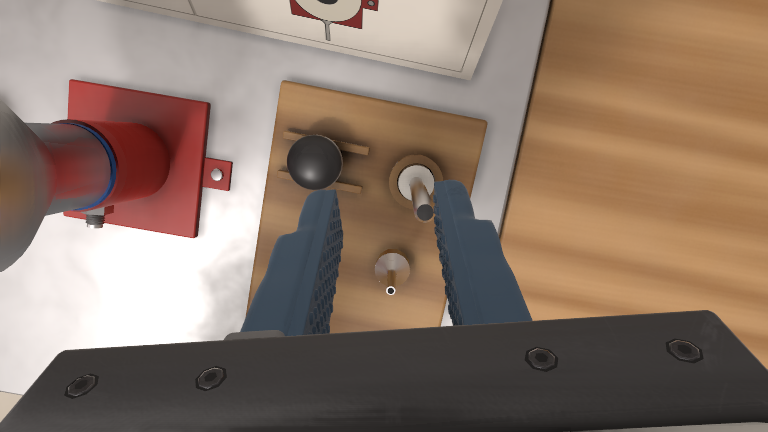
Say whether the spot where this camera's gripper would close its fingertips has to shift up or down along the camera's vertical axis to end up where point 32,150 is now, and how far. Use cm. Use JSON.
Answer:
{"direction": "up", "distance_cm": 2.7}

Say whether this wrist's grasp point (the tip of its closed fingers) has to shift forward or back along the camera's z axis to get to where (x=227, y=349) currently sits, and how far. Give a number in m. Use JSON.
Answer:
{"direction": "back", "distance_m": 0.087}

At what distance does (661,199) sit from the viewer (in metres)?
0.363

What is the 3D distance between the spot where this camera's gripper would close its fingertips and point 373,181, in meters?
0.195

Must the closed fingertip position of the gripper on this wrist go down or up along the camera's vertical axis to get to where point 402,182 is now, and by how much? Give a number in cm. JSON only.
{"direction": "up", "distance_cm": 2.2}

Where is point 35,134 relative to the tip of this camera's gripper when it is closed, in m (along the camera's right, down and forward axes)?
(-0.177, -0.039, 0.068)

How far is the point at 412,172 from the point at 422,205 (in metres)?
0.126

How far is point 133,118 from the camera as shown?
35.9 cm

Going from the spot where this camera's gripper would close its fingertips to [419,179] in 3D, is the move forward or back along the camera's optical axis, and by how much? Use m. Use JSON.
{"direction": "forward", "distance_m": 0.149}

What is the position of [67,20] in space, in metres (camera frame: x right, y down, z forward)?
(-0.245, -0.151, 0.356)

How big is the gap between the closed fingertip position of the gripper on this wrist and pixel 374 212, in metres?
0.197

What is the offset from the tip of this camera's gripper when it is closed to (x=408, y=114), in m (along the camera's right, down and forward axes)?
(0.017, -0.074, 0.183)

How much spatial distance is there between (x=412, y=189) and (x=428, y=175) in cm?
6.2

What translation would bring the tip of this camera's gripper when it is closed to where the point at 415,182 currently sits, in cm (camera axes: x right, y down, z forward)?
(1.9, -1.9, 13.0)

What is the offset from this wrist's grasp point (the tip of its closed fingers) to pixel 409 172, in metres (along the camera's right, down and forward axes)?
(0.017, -0.029, 0.167)

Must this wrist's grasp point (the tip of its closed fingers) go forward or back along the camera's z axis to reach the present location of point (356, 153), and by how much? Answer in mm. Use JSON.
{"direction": "forward", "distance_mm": 190}

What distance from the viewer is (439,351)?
0.072 metres

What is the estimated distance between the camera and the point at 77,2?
354 mm

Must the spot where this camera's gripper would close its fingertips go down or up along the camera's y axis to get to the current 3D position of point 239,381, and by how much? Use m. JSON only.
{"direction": "down", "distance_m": 0.027}
